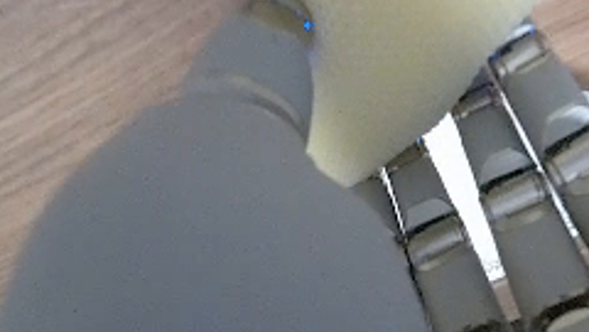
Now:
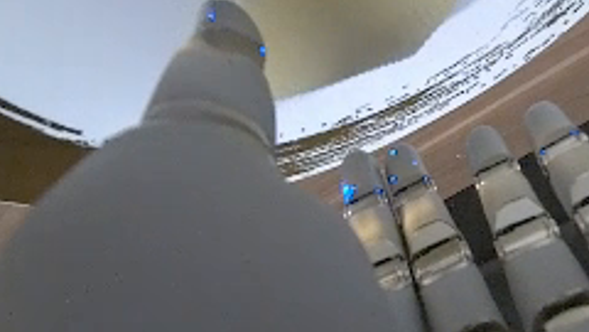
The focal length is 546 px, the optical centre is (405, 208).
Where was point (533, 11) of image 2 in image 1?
hidden
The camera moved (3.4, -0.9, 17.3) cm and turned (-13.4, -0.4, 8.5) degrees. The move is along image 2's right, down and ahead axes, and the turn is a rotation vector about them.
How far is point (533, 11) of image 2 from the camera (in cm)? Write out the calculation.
In image 1: hidden, so can't triangulate
Depth by eye: about 24.3 cm
